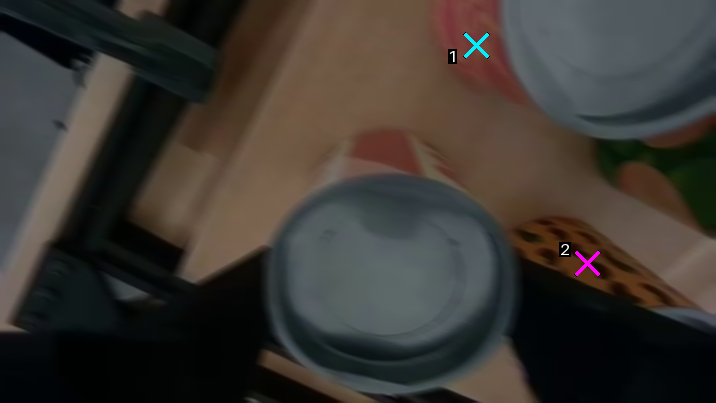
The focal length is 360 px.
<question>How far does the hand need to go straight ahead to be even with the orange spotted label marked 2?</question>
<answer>0.6 inches.</answer>
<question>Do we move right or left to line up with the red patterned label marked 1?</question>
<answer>Right.</answer>
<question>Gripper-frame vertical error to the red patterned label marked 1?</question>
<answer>2.5 inches up.</answer>
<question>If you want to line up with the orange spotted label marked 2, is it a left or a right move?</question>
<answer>Right.</answer>
